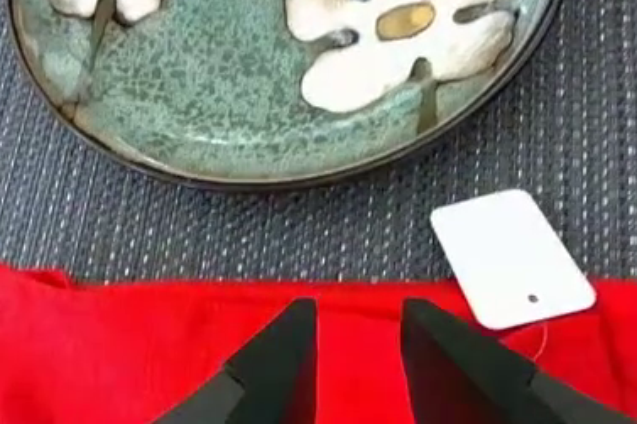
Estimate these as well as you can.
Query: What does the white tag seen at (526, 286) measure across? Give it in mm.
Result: 35 millimeters
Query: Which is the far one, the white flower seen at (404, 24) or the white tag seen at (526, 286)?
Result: The white flower
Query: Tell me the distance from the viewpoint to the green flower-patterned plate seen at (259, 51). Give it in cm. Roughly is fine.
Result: 19 centimeters
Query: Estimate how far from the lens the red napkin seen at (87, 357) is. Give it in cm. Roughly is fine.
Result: 18 centimeters
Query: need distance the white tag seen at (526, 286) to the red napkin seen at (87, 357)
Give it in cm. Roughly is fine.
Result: 14 centimeters
